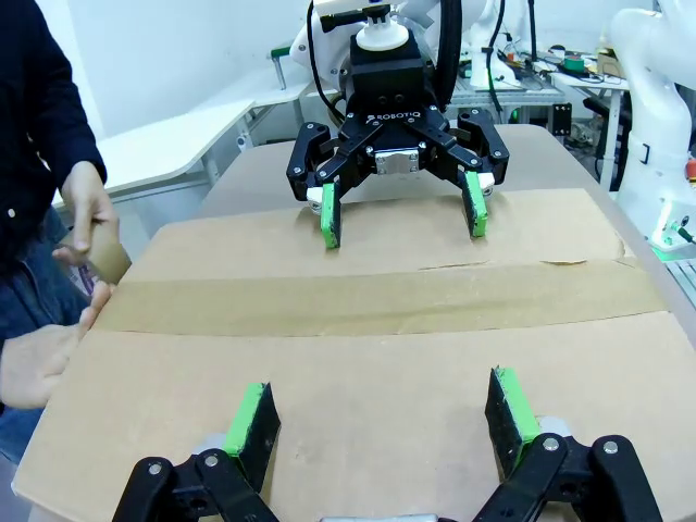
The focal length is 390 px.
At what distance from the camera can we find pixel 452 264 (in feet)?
0.739

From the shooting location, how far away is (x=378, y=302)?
207mm

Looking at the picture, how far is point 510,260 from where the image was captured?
22.2cm

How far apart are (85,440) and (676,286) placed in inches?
21.21

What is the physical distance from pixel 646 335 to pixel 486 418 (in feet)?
0.335

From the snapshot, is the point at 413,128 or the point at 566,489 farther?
the point at 413,128

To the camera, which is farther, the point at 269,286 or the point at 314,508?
the point at 269,286

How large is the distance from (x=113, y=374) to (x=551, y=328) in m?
0.228

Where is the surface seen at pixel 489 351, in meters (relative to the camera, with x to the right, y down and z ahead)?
(0.069, 0.037, 0.168)

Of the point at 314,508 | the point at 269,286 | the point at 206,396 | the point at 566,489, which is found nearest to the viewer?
the point at 566,489

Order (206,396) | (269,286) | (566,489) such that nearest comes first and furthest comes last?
(566,489) < (206,396) < (269,286)

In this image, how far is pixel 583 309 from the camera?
0.179m

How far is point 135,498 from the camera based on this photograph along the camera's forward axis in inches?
3.16

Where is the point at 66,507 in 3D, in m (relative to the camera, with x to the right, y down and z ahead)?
(-0.117, 0.102, 0.118)

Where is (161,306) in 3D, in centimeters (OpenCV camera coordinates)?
(-11.1, 2.3, 22.9)

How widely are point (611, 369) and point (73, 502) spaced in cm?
24.4

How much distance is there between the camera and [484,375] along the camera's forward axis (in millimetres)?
159

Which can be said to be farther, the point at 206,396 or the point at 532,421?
the point at 206,396

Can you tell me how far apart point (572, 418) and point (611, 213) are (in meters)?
0.449

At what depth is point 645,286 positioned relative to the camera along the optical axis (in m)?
0.182

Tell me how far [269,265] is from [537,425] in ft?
0.647

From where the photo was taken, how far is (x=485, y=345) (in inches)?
6.79

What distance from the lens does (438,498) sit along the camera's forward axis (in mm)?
118
